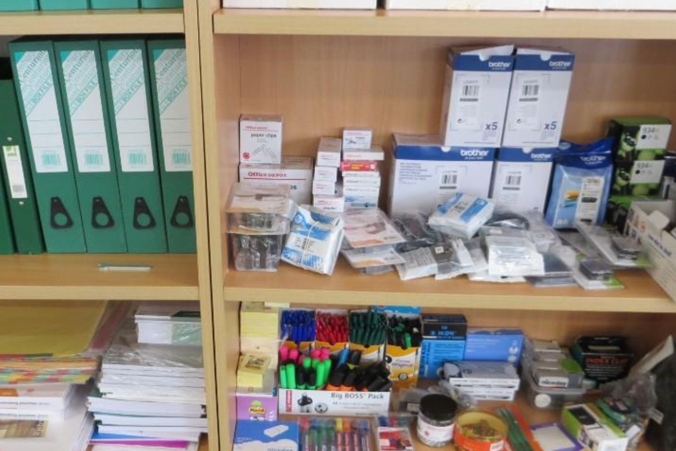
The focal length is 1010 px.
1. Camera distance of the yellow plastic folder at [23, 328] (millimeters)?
Approximately 1647 millimeters.
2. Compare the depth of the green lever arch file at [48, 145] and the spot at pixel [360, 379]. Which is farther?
The spot at pixel [360, 379].
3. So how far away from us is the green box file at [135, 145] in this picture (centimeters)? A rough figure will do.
Approximately 143 centimeters.
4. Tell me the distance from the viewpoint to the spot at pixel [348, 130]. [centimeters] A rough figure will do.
Approximately 157 centimeters.
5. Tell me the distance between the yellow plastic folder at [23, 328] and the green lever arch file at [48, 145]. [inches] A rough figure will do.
Approximately 14 inches.
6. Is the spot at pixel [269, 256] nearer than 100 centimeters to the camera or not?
No.
